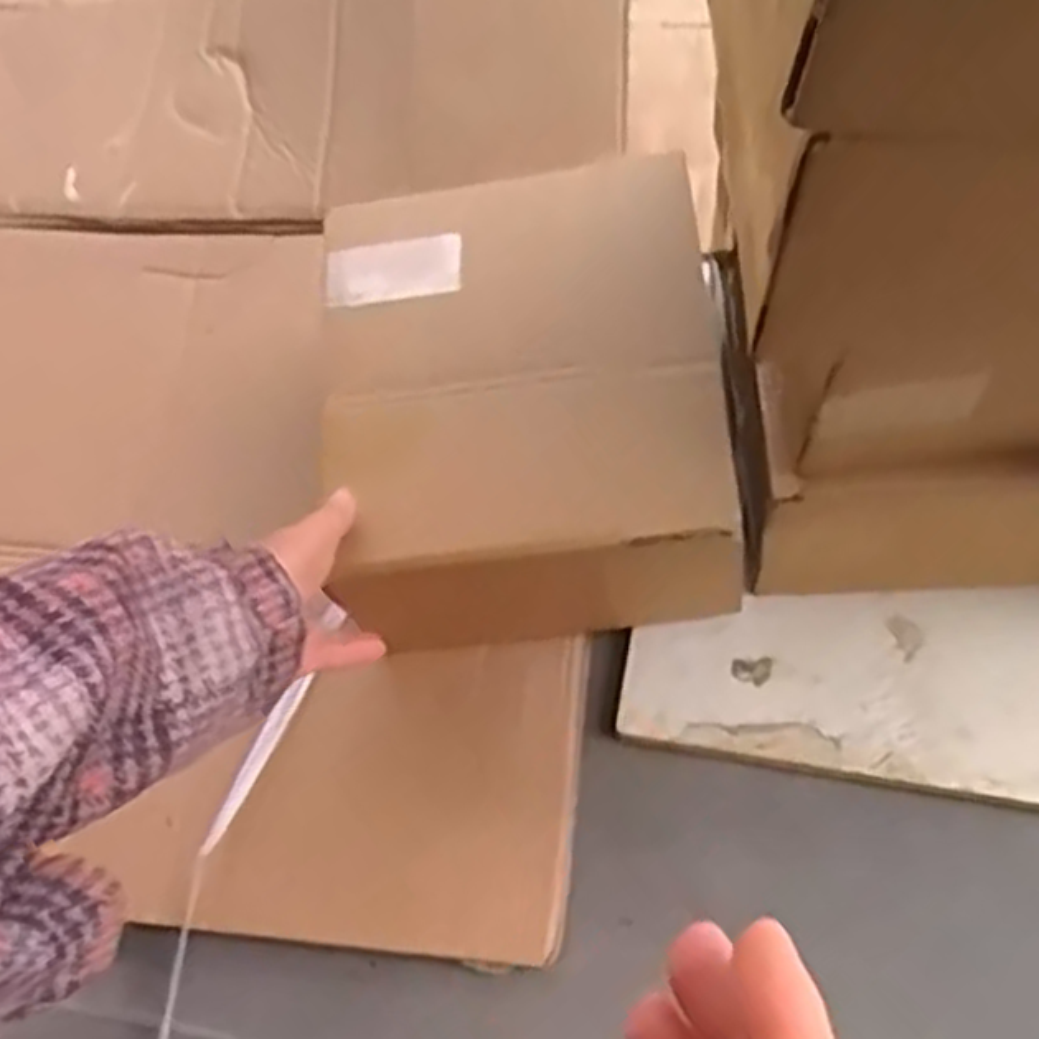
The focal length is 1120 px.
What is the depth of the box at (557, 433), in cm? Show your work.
Endpoints: (529, 176), (529, 640)
Physical span ~ 29.3 cm
Apparent span = 640 - 176 = 464 px
Distance from the camera = focal length * physical span / apparent span = 1120 * 29.3 / 464 = 70.7 cm
